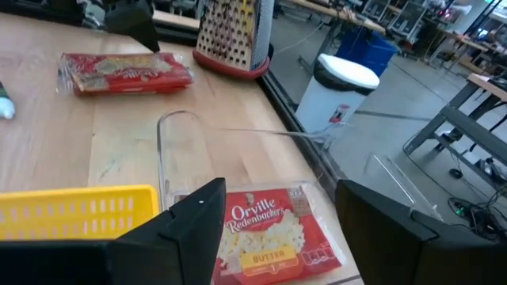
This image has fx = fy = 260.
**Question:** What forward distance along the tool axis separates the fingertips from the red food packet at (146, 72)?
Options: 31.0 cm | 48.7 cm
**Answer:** 31.0 cm

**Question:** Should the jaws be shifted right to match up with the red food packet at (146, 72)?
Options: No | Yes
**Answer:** No

